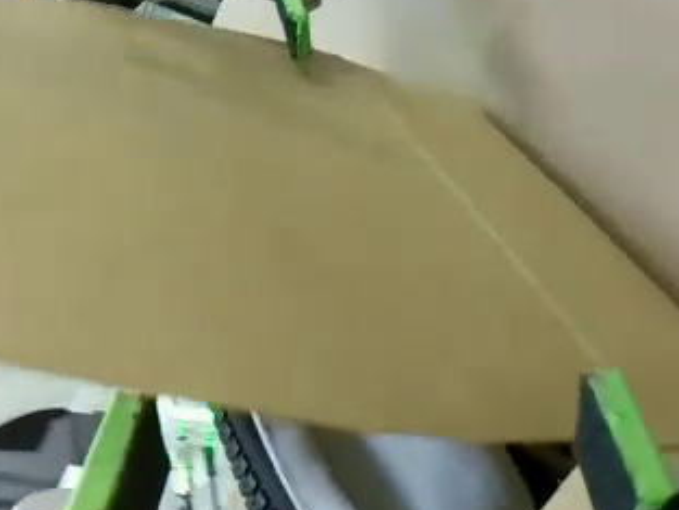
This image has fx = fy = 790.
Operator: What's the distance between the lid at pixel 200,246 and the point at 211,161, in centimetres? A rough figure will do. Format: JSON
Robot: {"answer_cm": 4}
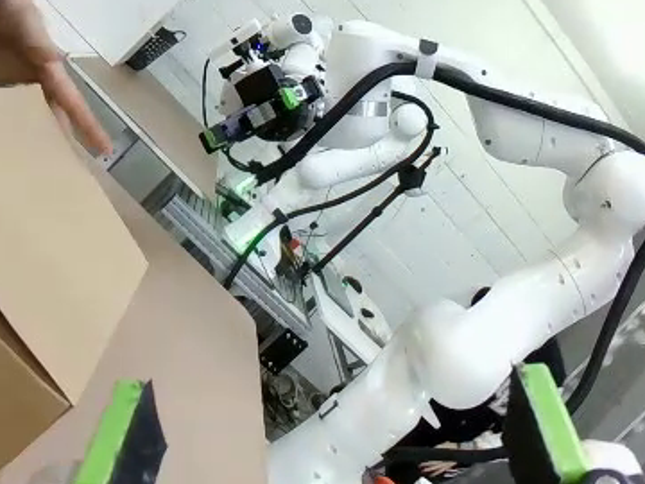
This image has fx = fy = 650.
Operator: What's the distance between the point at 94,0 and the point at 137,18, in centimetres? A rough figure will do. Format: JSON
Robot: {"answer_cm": 16}
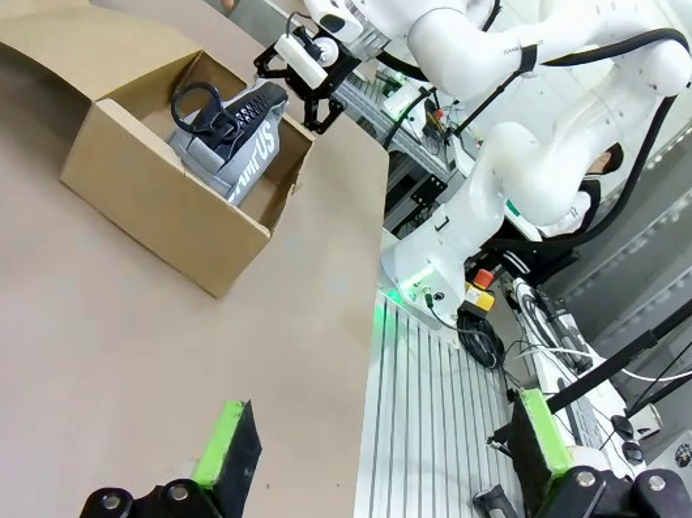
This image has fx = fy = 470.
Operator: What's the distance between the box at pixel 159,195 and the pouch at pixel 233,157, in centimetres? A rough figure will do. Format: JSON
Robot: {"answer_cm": 7}
